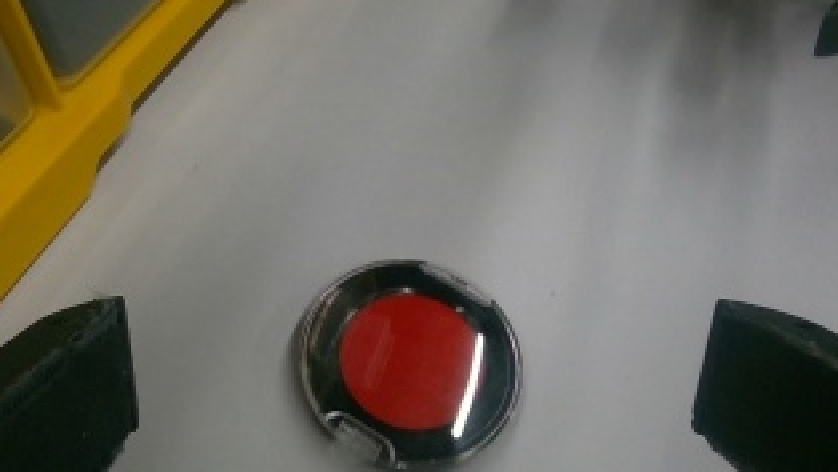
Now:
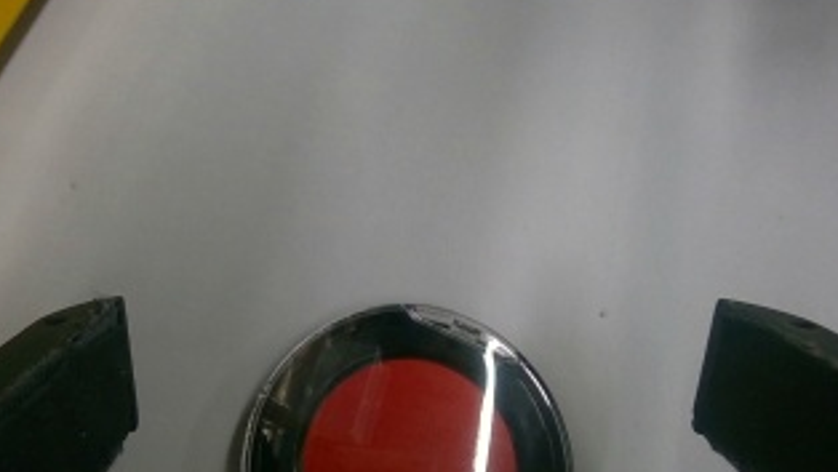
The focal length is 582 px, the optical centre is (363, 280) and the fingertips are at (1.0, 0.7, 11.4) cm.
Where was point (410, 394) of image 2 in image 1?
[415, 316]
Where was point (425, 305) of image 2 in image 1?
[432, 263]
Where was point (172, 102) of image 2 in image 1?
[269, 122]
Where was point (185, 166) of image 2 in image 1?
[272, 163]
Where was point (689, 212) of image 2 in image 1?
[620, 235]
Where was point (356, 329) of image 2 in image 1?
[382, 270]
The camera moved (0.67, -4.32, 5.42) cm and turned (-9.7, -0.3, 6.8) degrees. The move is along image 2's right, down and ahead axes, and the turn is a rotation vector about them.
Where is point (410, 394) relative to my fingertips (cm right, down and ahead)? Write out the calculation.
Match in image 1: (415, 316)
Lens distortion: small
Without the rotation = (415, 316) rotated by (9.7, 0.3, -6.8) degrees = (416, 211)
Parallax in y = 211 - 394 = -183 px
Pixels from centre = 211 - 280 = -69 px
Depth = (focal length * move down - pixels from centre * move ahead) / parallax = (582 * (-4.32) - (-69) * 5.42) / (-183) = (-2514.24 - (-373.98)) / (-183) = -2140.26 / (-183) = 11.7 cm
Right of the camera = (x - centre x) * depth / focal length = (410 - 363) * 11.7 / 582 = 0.9 cm
Down from the camera = (y - centre y) * depth / focal length = (394 - 280) * 11.7 / 582 = 2.3 cm
From the fingertips = (right, down, depth) - fingertips = (0.9, 2.3, 11.7) - (1.0, 0.7, 11.4) = (-0.1, 1.6, 0.3) cm
Between the fingers? maybe
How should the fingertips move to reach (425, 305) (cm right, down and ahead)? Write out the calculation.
Match in image 1: (432, 263)
Lens distortion: small
Without the rotation = (432, 263) rotated by (9.7, 0.3, -6.8) degrees = (428, 155)
Parallax in y = 155 - 305 = -150 px
Pixels from centre = 155 - 280 = -125 px
Depth = (focal length * move down - pixels from centre * move ahead) / parallax = (582 * (-4.32) - (-125) * 5.42) / (-150) = (-2514.24 - (-677.5)) / (-150) = -1836.74 / (-150) = 12.2 cm
Right of the camera = (x - centre x) * depth / focal length = (425 - 363) * 12.2 / 582 = 1.3 cm
Down from the camera = (y - centre y) * depth / focal length = (305 - 280) * 12.2 / 582 = 0.5 cm
From the fingertips = (right, down, depth) - fingertips = (1.3, 0.5, 12.2) - (1.0, 0.7, 11.4) = (0.3, -0.2, 0.8) cm
Between the fingers? maybe
